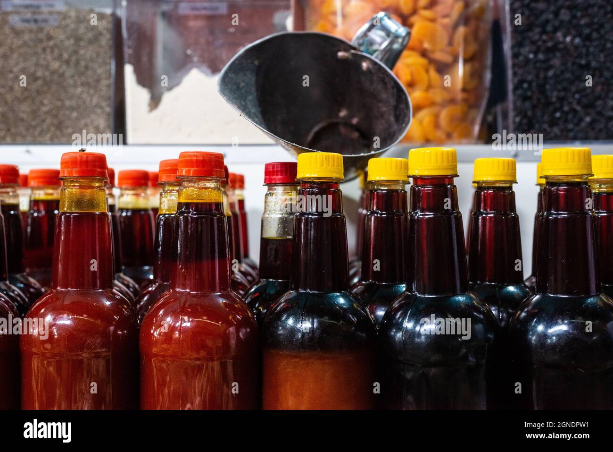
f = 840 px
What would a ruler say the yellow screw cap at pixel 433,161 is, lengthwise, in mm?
31 mm
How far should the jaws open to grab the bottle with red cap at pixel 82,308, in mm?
64 mm
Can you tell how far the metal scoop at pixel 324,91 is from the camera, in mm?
745 mm
